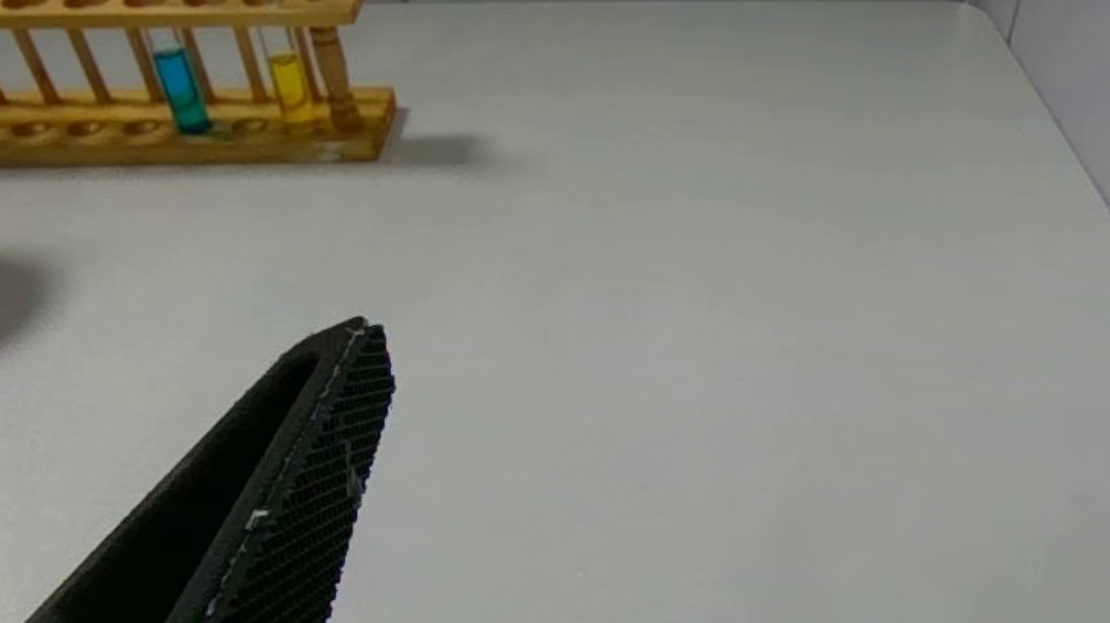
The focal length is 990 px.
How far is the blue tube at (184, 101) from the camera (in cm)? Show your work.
True size ≈ 4.5 cm
Edges: (165, 49), (197, 133)
Size in pixels = √((197 − 165)² + (133 − 49)²) = 90 px
Distance = focal length × true size ÷ size in pixels = 990 × 4.5 ÷ 90 = 49.5 cm
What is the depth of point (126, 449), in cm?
38.7
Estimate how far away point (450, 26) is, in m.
0.670
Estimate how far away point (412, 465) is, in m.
0.380
